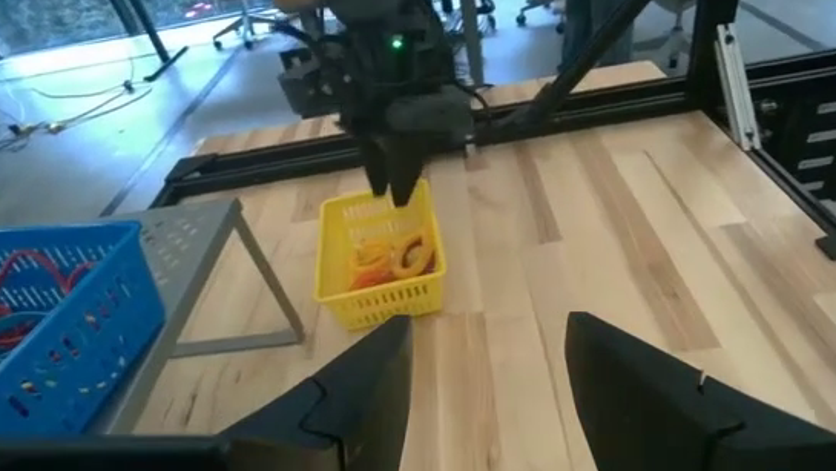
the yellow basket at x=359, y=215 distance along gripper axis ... 39.7cm
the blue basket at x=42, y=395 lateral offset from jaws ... 17.3cm to the left
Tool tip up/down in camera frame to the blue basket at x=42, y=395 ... Down
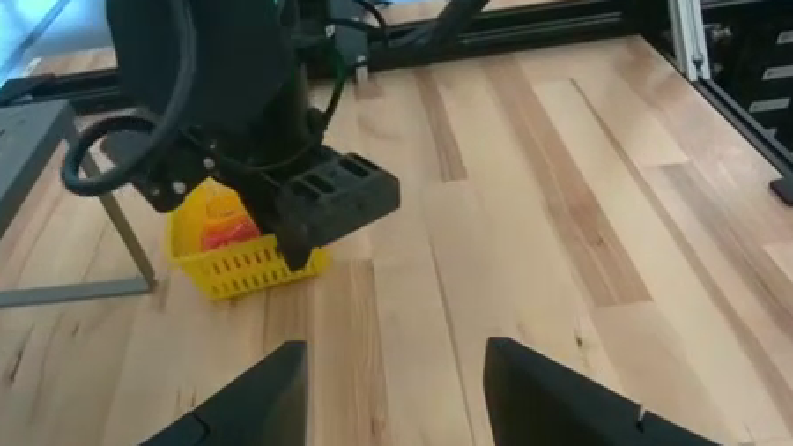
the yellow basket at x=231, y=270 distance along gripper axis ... 27.0cm
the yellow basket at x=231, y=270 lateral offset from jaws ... 9.3cm to the left
